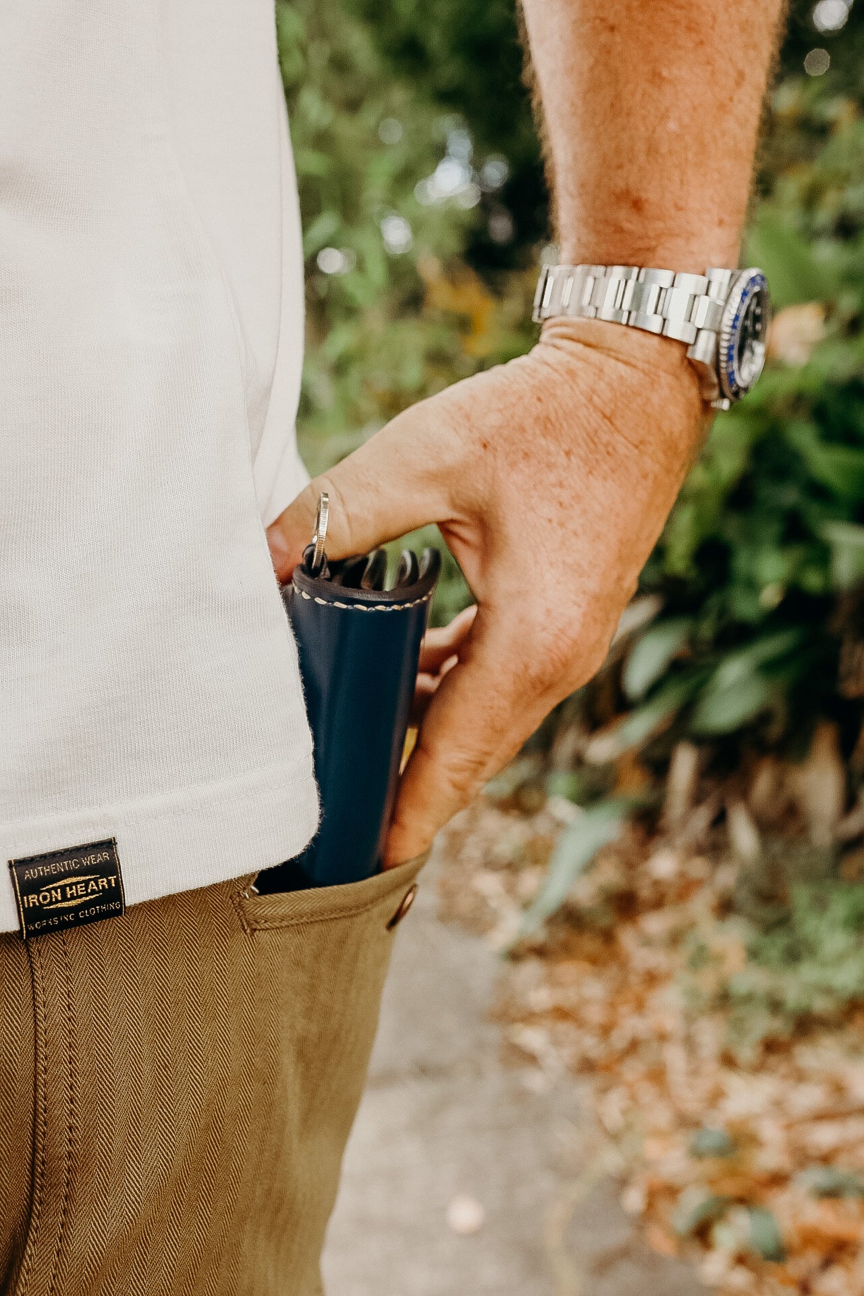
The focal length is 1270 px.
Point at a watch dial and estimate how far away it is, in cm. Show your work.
Pixel: (744, 333)
Opposite edges: (735, 399), (754, 270)
Apparent size = √((754 - 735)² + (399 - 270)²) = 130 px
Real size ≈ 4.3 cm
Distance = focal length × real size / apparent size = 1270 × 4.3 / 130 = 42.0 cm
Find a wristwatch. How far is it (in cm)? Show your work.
Pixel: (676, 315)
Opposite edges: (542, 274), (765, 343)
Apparent size = √((765 - 542)² + (343 - 274)²) = 233 px
Real size ≈ 7.5 cm
Distance = focal length × real size / apparent size = 1270 × 7.5 / 233 = 40.9 cm
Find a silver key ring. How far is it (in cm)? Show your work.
Pixel: (320, 533)
Opposite edges: (315, 574), (325, 491)
Apparent size = √((325 - 315)² + (574 - 491)²) = 84 px
Real size ≈ 2.3 cm
Distance = focal length × real size / apparent size = 1270 × 2.3 / 84 = 34.8 cm
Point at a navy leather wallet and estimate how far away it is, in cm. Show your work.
Pixel: (355, 700)
Opposite edges: (335, 884), (376, 550)
Apparent size = √((376 - 335)² + (884 - 550)²) = 337 px
Real size ≈ 9.4 cm
Distance = focal length × real size / apparent size = 1270 × 9.4 / 337 = 35.4 cm
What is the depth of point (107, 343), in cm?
30.7
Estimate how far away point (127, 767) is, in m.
0.307
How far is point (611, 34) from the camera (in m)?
0.385
